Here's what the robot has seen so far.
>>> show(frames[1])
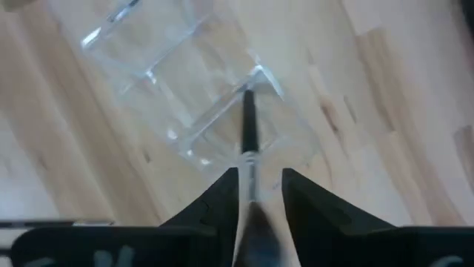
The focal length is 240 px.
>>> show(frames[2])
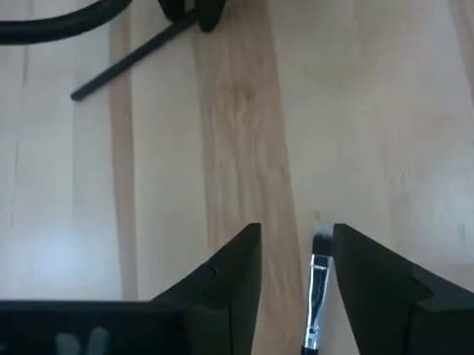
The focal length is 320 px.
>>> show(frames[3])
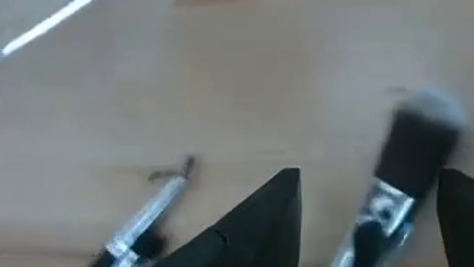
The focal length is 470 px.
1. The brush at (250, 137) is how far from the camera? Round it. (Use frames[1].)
Close to 21 cm.
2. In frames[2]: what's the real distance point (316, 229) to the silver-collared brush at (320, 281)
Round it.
It's about 2 cm.
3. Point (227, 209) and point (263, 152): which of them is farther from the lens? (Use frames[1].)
Point (263, 152) is the farther one.
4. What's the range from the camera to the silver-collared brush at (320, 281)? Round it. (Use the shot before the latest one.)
I'd estimate 14 cm.
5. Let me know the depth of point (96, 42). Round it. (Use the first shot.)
20 cm.
